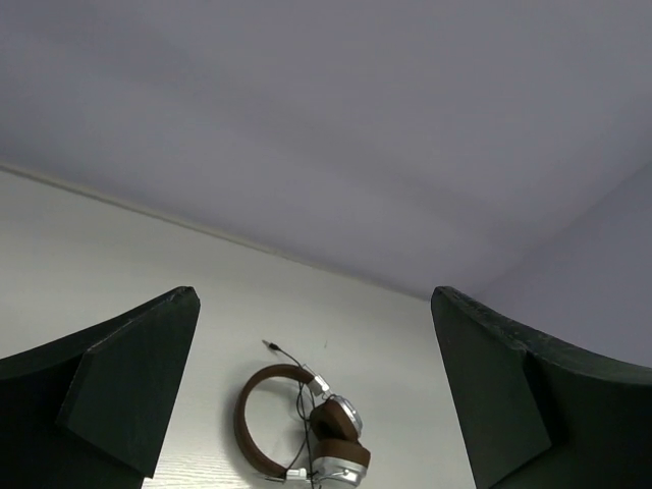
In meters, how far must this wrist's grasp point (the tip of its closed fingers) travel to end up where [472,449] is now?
0.072

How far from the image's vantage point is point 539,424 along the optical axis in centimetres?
7.6

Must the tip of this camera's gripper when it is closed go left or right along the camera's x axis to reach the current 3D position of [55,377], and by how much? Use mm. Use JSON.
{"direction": "left", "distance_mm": 45}

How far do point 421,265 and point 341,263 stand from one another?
194 millimetres

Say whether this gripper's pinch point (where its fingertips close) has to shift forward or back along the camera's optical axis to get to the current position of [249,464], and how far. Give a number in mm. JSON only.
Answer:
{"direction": "forward", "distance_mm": 356}

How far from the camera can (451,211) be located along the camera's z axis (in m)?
0.827

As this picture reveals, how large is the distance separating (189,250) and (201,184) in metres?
0.114

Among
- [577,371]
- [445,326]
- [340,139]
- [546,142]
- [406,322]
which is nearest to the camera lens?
[577,371]

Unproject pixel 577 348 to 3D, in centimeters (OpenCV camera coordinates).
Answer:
(5.5, 2.2, 8.8)

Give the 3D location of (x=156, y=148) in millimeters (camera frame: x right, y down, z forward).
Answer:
(-271, -160, 623)

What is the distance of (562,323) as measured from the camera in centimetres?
84.0

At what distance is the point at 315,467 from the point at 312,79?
21.10 inches

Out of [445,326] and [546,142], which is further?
[546,142]

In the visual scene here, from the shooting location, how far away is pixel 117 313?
0.538 meters

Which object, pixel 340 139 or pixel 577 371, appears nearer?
pixel 577 371

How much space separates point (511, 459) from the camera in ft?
0.288

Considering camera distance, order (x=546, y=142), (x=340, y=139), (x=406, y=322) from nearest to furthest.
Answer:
1. (x=340, y=139)
2. (x=546, y=142)
3. (x=406, y=322)

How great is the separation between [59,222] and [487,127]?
2.305ft

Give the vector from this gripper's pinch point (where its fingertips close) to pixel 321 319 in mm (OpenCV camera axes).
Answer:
(-8, 114, 606)

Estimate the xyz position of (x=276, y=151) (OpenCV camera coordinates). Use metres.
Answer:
(-0.087, -0.164, 0.662)

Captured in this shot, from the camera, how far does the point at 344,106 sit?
0.623m

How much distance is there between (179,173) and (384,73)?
1.200 ft

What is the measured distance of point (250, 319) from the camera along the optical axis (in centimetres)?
66.0

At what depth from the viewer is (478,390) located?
0.352 ft

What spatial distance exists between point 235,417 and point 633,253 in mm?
784

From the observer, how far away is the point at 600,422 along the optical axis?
0.059 metres

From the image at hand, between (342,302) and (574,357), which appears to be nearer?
(574,357)
